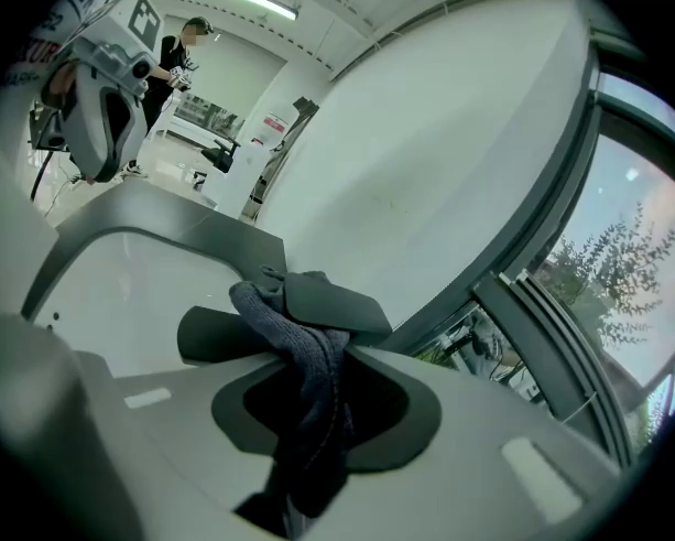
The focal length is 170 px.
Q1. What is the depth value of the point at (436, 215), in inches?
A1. 8 in

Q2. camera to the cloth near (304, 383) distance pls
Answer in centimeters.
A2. 7 cm

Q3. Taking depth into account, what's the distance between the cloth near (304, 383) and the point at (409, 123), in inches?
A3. 19 in

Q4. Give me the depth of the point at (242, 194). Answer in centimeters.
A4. 131 cm

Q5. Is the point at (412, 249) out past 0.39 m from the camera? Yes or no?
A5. no

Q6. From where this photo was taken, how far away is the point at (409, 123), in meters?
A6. 0.29 m

